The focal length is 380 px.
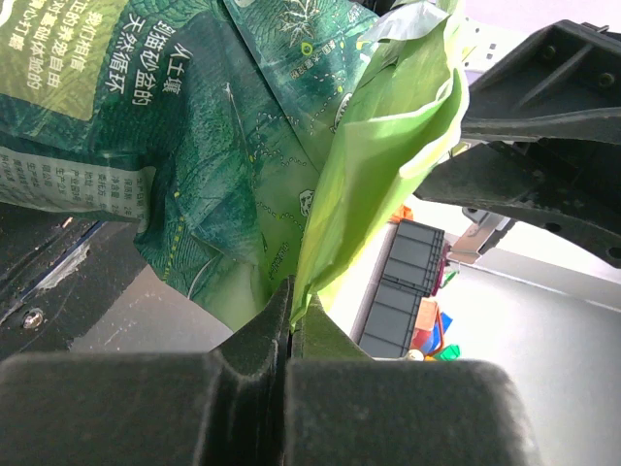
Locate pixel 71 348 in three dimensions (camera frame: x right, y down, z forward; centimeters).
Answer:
(-15.7, 7.2, 24.4)

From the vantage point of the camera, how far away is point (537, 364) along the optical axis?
3.584m

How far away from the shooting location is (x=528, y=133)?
167 millimetres

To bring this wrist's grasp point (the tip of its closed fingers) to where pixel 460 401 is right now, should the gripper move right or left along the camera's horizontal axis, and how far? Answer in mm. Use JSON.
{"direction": "right", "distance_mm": 19}

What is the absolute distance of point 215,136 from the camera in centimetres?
14.2

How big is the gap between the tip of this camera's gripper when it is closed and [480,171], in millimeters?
134

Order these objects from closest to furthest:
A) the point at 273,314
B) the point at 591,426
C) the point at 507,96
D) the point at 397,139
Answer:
the point at 397,139, the point at 273,314, the point at 507,96, the point at 591,426

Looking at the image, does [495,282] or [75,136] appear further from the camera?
[495,282]

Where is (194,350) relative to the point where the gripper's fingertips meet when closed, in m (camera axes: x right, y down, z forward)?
(-0.128, 0.110, 0.281)

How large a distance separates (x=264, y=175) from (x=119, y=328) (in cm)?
20.8

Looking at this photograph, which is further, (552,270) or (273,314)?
(552,270)

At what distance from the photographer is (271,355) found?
0.249 ft

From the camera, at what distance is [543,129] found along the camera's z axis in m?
0.165

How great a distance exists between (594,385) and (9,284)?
4421 millimetres

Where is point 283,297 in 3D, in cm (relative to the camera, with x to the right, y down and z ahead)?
(-0.9, 1.9, 11.9)

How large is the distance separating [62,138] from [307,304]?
3.68 inches

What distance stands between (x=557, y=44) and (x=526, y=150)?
0.198 feet

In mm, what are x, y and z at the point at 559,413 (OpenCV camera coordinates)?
(2174, 1548, 3317)

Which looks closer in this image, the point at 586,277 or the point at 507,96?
the point at 507,96

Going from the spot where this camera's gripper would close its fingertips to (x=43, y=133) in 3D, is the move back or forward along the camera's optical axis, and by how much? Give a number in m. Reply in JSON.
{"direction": "back", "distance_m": 0.031}

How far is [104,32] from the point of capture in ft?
0.388

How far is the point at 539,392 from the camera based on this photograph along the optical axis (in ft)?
11.260

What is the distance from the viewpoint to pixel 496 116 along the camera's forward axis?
168mm

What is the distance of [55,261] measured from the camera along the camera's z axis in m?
0.212

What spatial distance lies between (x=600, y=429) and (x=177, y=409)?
4.322 metres

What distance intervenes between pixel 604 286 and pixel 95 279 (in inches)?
182.74

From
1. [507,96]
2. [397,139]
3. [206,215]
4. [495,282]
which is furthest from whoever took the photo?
[495,282]
